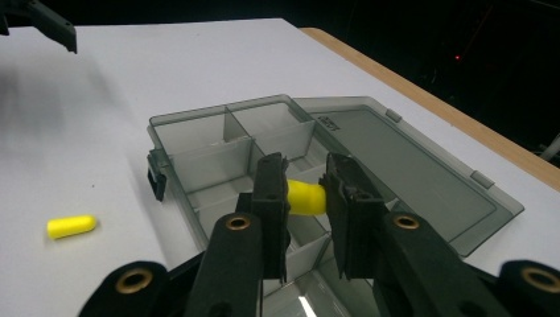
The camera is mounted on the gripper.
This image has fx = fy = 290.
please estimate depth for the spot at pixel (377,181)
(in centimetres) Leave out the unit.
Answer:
21.0
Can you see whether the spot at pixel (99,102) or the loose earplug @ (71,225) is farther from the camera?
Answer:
spot at pixel (99,102)
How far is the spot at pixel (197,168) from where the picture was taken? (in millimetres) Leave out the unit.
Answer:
212
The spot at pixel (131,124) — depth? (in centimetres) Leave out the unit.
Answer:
27.8
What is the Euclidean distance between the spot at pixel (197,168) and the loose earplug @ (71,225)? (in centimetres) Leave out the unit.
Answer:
8.5
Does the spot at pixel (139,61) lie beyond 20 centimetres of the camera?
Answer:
Yes.
